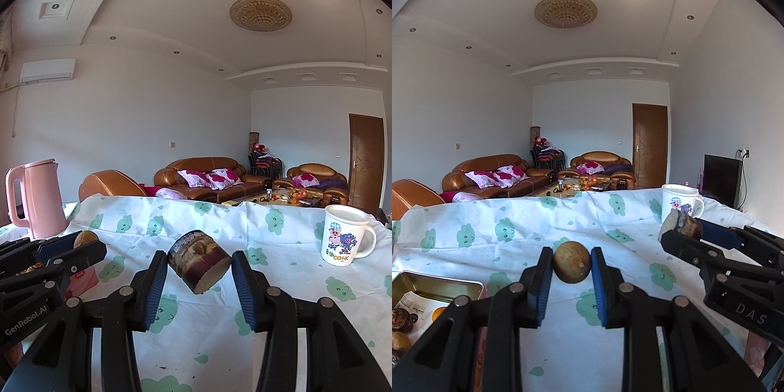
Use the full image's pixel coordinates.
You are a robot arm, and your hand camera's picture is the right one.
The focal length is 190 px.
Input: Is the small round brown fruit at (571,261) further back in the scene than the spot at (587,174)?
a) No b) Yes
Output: a
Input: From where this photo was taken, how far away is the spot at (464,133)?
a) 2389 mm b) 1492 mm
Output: a
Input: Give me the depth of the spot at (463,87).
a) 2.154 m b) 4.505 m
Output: a
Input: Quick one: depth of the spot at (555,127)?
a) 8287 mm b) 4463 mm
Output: b
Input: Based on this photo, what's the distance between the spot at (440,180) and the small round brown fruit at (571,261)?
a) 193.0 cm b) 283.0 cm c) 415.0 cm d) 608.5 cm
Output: b
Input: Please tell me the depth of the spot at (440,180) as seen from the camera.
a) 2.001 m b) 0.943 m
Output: a
